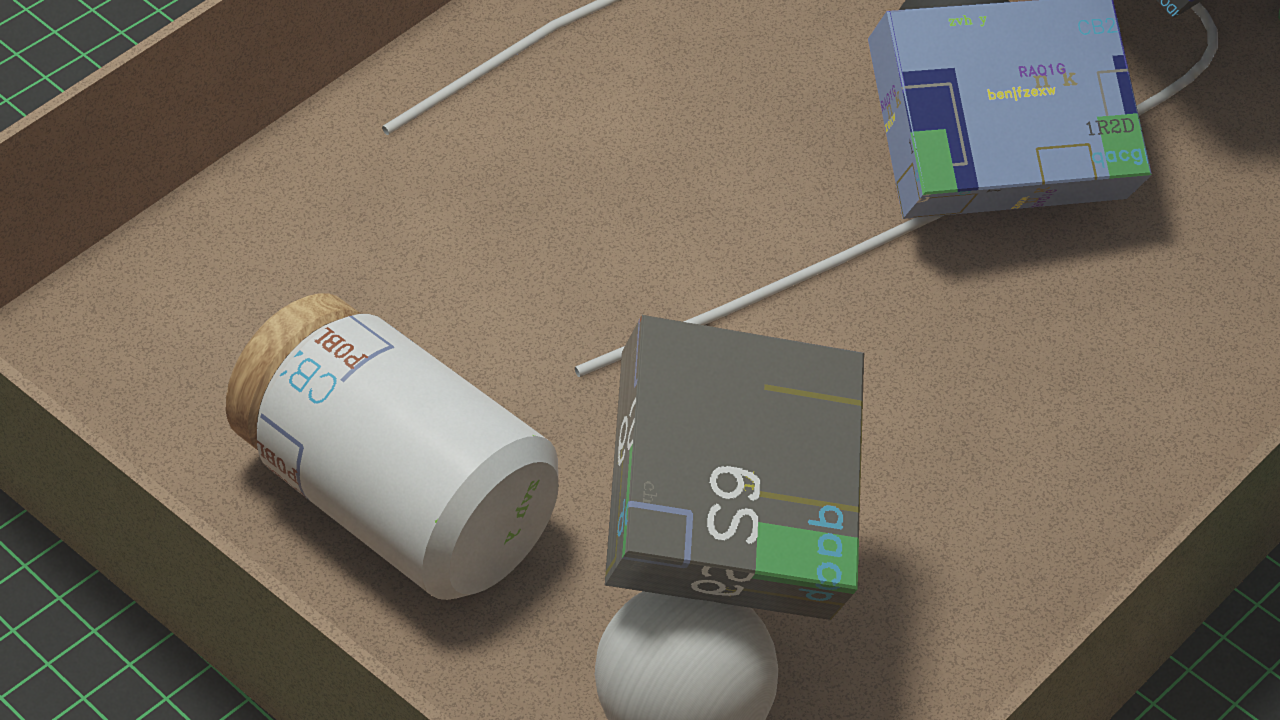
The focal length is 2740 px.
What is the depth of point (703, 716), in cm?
82.4
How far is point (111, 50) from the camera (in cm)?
108.0
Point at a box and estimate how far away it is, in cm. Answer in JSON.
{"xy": [1007, 106], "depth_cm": 98.3}
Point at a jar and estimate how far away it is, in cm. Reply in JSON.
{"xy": [393, 445], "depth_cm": 86.9}
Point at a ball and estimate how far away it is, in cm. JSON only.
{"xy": [685, 661], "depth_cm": 82.2}
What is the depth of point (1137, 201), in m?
1.028
